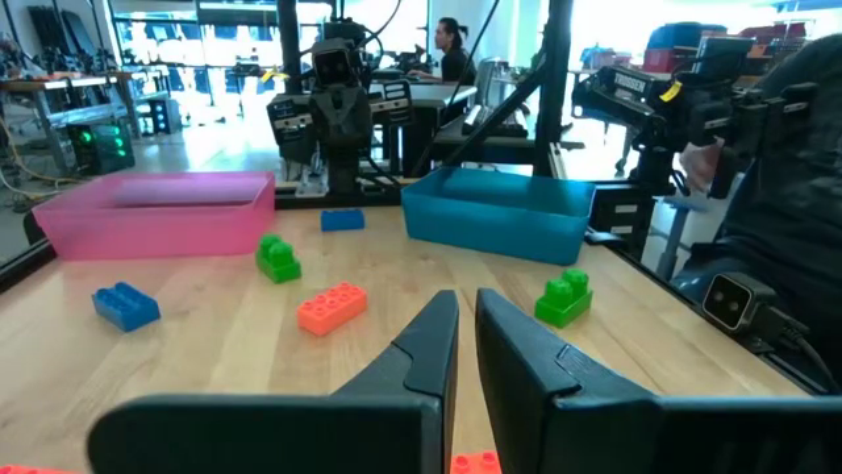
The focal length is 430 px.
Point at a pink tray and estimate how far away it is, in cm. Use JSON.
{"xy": [133, 216], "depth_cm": 50.8}
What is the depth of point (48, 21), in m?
3.82
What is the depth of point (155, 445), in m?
0.04
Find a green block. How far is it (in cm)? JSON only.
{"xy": [566, 300], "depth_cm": 41.1}
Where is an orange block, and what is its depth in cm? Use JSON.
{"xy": [325, 311], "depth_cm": 39.7}
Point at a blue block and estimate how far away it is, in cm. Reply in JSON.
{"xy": [124, 304], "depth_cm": 39.7}
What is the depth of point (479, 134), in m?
0.72
